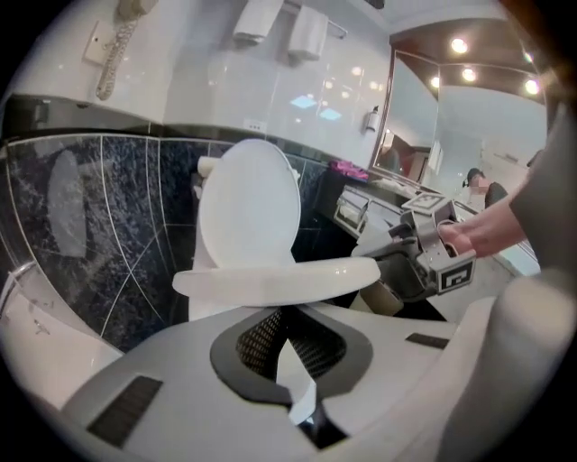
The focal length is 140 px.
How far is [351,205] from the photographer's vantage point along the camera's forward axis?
0.56 metres

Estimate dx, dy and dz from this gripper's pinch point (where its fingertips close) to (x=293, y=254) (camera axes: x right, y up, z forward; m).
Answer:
(0.044, -0.123, 0.841)

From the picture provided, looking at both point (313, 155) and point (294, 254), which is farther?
point (294, 254)

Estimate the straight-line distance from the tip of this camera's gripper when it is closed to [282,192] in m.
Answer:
0.41

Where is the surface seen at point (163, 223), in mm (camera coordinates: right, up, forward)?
(-621, 29, 556)

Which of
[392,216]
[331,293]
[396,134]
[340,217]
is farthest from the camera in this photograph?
[396,134]

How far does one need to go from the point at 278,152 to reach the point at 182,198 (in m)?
0.49

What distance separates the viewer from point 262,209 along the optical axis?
0.47 metres

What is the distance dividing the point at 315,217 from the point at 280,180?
461 mm

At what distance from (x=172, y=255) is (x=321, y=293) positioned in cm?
90.6

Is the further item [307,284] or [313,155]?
[313,155]

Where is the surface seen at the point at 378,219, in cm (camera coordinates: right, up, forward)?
(33.3, 3.4, 43.8)

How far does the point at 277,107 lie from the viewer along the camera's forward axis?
0.49 meters

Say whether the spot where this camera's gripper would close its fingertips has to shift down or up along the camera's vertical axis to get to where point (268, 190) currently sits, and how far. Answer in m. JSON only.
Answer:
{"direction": "up", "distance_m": 0.186}

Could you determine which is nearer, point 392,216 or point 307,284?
point 307,284

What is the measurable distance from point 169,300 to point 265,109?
3.463 ft

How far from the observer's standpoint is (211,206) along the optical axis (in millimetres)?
399

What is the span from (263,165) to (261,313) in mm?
445

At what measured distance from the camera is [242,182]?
0.42 m

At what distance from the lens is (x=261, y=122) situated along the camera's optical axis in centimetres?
50.5

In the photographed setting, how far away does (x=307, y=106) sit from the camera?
0.52 m

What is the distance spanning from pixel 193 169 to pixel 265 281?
65.0cm

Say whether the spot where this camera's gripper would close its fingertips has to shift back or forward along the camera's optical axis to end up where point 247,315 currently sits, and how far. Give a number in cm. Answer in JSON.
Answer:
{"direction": "back", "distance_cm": 2.9}

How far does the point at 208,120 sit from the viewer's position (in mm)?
430

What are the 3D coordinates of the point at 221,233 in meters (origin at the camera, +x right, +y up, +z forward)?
(-0.219, -0.014, 0.436)

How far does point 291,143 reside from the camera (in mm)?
594

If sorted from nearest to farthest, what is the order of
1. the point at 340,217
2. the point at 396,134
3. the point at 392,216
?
the point at 392,216, the point at 340,217, the point at 396,134
